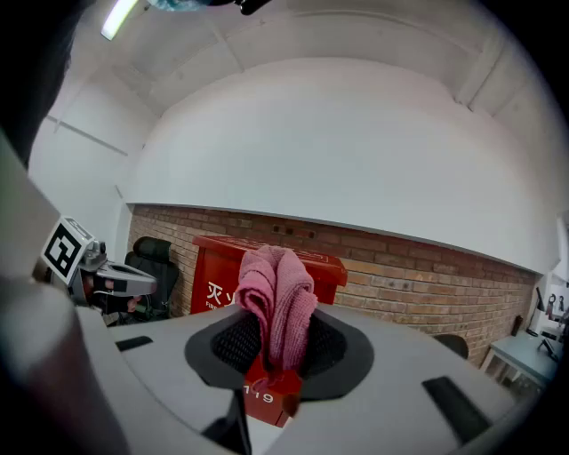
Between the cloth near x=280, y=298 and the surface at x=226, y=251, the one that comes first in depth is the cloth near x=280, y=298.
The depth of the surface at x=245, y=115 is 76 centimeters.
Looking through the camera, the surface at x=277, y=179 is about 62 centimeters away.
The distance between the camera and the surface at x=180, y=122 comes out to 104 centimeters.
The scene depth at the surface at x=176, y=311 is 88 centimeters.
